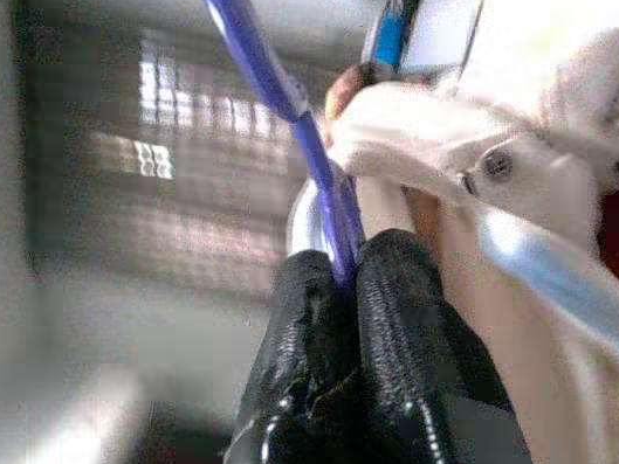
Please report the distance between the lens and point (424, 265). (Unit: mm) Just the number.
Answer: 74
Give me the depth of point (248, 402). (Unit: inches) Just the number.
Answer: 2.4
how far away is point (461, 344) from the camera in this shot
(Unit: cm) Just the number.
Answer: 6.2
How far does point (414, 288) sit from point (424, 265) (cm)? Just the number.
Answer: 0.7
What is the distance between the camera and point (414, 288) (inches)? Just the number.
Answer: 2.7
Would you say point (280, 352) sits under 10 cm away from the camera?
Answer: yes
